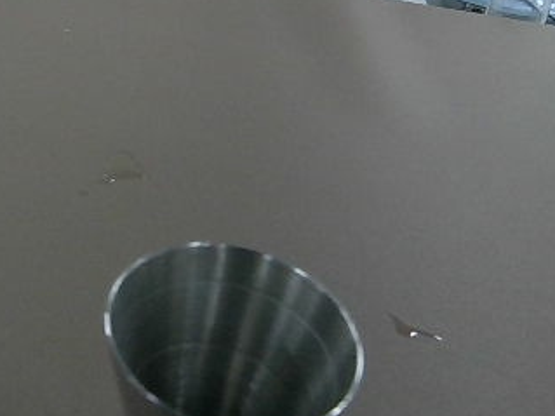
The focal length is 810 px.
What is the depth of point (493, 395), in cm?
30.2
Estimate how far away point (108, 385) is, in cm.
28.0
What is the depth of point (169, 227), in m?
0.366
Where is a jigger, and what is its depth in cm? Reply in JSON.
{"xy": [235, 354], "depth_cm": 17.3}
